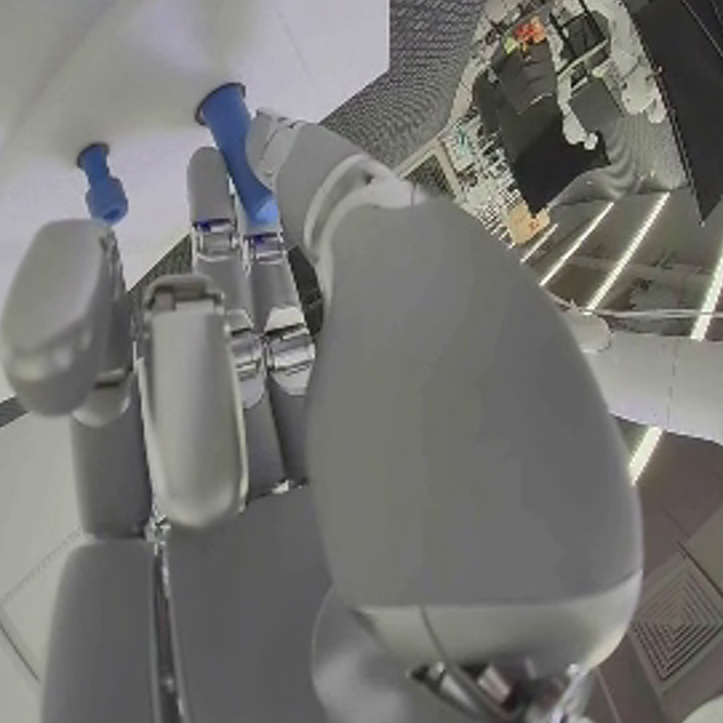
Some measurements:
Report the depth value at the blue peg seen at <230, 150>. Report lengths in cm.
11.2
